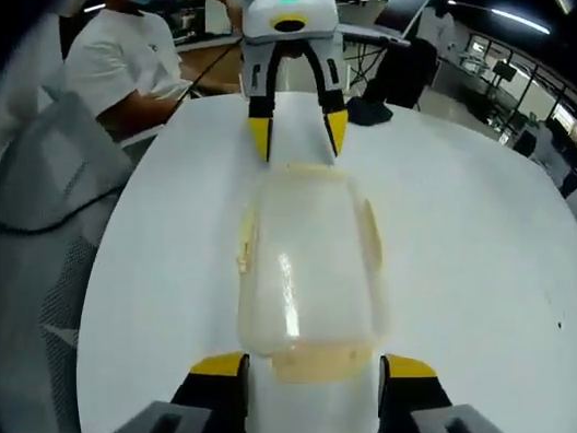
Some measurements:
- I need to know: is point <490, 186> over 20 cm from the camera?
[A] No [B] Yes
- B
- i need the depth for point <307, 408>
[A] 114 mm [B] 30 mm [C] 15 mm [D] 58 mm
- A
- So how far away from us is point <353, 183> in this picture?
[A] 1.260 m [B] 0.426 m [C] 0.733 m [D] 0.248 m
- D
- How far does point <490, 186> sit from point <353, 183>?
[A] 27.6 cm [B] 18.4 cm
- A
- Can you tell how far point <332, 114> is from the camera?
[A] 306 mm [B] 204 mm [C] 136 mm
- B
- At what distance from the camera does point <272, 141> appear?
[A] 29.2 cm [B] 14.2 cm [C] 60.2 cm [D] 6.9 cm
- A
